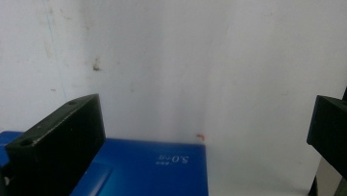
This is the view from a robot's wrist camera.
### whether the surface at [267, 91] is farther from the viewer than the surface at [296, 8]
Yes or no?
Yes

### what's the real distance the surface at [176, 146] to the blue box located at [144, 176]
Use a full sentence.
Between the surface at [176, 146] and the blue box located at [144, 176], the distance is 2.1 inches.

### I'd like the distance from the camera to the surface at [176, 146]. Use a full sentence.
From the lens, the surface at [176, 146] is about 9.4 inches away.

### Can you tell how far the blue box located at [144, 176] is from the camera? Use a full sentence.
The z-distance from the camera to the blue box located at [144, 176] is 7.9 inches.

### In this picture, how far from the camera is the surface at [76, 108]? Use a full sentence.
The depth of the surface at [76, 108] is 3.1 inches.

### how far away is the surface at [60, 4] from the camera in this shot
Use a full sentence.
The surface at [60, 4] sits 7.7 inches from the camera.

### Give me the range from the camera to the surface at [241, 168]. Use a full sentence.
The photo places the surface at [241, 168] at a depth of 10.0 inches.

